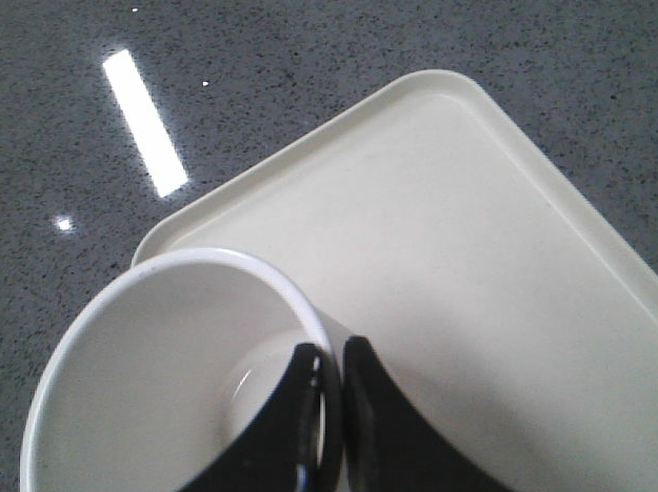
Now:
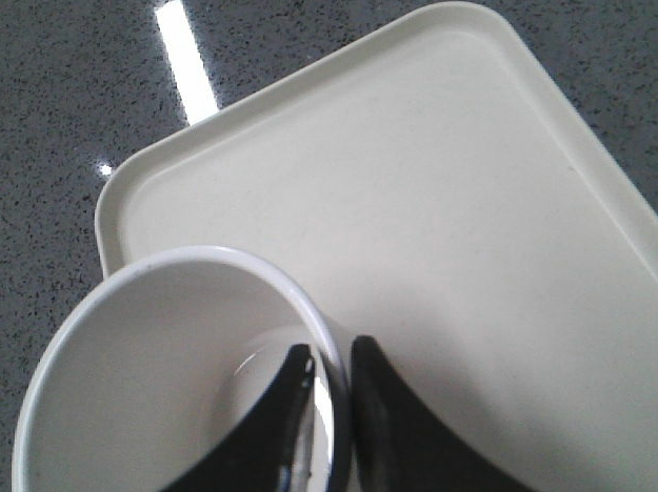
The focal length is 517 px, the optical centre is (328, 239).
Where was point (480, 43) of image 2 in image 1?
[456, 103]
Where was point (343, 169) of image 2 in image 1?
[352, 220]
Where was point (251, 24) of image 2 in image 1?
[248, 96]
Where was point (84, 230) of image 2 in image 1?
hidden
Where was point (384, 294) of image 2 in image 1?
[404, 328]
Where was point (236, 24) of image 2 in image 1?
[234, 97]
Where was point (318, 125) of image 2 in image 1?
[323, 183]
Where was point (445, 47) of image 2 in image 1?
[427, 108]
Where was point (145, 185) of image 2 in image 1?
[170, 250]
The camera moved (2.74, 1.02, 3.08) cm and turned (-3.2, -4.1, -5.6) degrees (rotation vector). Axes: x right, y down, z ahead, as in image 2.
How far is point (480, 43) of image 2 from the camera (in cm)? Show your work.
In image 1: (456, 103)
Lens distortion: small
Corrected for the turn = (456, 103) rotated by (3.2, 4.1, 5.6) degrees = (513, 84)
Parallax in y = 84 - 43 = 41 px
Pixels from centre = 84 - 239 = -155 px
Depth = (focal length * move down - pixels from centre * move ahead) / parallax = (517 * 1.02 - (-155) * 3.08) / 41 = (527.34 - (-477.4)) / 41 = 1004.74 / 41 = 24.5 cm
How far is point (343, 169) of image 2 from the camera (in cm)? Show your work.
In image 1: (352, 220)
Lens distortion: small
Corrected for the turn = (352, 220) rotated by (3.2, 4.1, 5.6) degrees = (393, 195)
Parallax in x = 393 - 343 = 50 px
Pixels from centre = 393 - 328 = 65 px
Depth = (focal length * move right - pixels from centre * move ahead) / parallax = (517 * 2.74 - 65 * 3.08) / 50 = (1416.58 - 200.2) / 50 = 1216.38 / 50 = 24.3 cm
